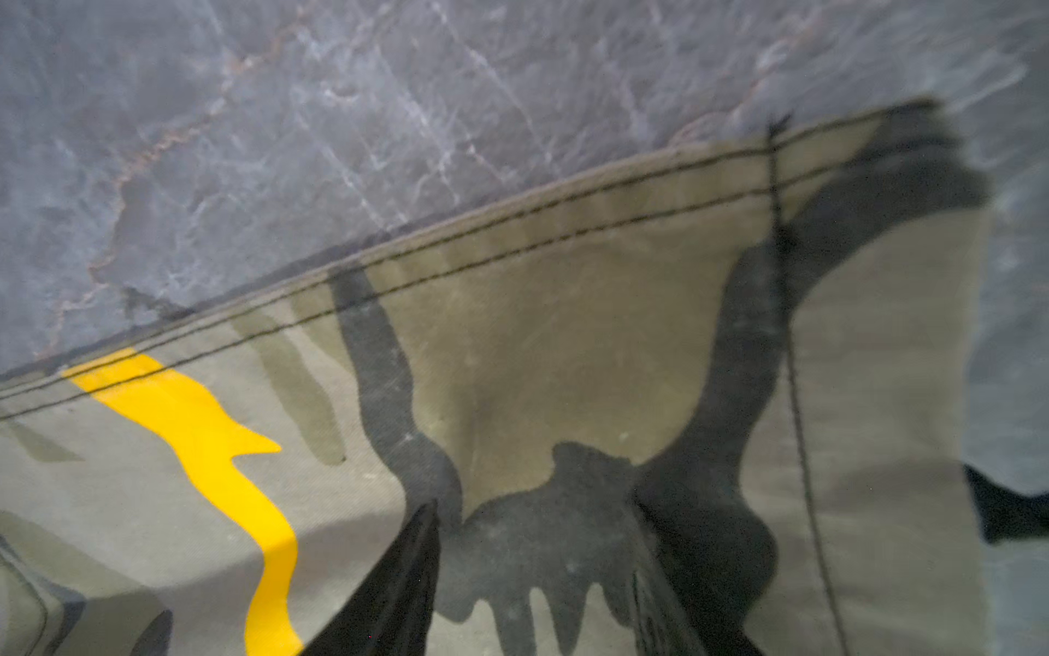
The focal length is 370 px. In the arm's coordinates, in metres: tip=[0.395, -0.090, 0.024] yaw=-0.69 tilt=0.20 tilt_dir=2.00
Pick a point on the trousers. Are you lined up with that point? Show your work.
Trousers: pixel (567, 340)
Spot straight below the gripper: (530, 496)
Gap right in the image ≈ 0.008 m
Gap up in the image ≈ 0.045 m
Image right, in the arm's axes = (cos(yaw), sin(yaw)) = (cos(-0.69), sin(-0.69)) = (0.771, -0.637)
Image up, in the arm's axes = (-sin(yaw), cos(yaw)) = (0.637, 0.771)
Move = gap right × image right + gap up × image up = 0.008 × (0.771, -0.637) + 0.045 × (0.637, 0.771) = (0.035, 0.030) m
Target = tip + move = (0.395, -0.090) + (0.035, 0.030) = (0.430, -0.060) m
Length of the move = √(0.035² + 0.030²) = 0.046 m
Lined up (within 0.02 m)? 0.046 ≥ 0.02, so no
